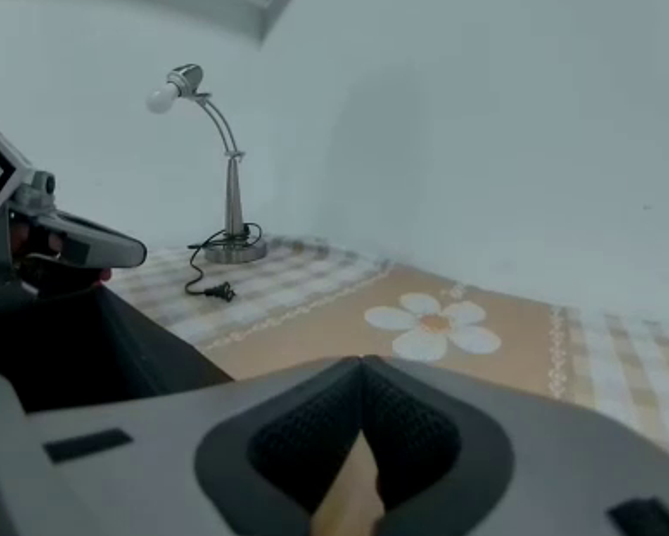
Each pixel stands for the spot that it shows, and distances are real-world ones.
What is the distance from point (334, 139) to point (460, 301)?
471mm

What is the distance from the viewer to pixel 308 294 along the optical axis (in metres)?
0.427

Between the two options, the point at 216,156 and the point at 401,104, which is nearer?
the point at 401,104

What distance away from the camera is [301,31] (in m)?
0.584

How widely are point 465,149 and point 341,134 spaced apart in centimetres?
30.5

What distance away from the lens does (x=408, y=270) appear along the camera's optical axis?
52.0 centimetres

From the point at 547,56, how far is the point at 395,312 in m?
0.493

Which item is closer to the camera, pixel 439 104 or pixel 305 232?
pixel 439 104

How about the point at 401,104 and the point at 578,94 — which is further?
the point at 401,104

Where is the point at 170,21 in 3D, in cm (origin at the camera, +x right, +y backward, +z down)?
(-51.2, -49.9, -69.6)

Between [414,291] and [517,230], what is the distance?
20.8 centimetres

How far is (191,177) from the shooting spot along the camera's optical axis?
709 mm

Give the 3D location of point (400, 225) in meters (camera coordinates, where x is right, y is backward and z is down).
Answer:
(0.138, -0.527, -0.088)

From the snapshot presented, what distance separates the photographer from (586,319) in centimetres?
29.2

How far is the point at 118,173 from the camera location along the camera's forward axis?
562 millimetres

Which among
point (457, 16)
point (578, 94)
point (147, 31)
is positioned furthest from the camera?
point (147, 31)

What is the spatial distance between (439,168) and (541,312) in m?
0.308

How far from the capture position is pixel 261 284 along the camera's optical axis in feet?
1.514

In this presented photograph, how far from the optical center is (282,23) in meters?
0.628

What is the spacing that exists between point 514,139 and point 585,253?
22.4cm

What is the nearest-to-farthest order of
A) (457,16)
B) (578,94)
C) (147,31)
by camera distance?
(578,94) → (457,16) → (147,31)

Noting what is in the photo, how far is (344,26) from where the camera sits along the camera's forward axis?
490 millimetres

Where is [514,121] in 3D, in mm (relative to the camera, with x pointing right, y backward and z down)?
(300, -331, -238)
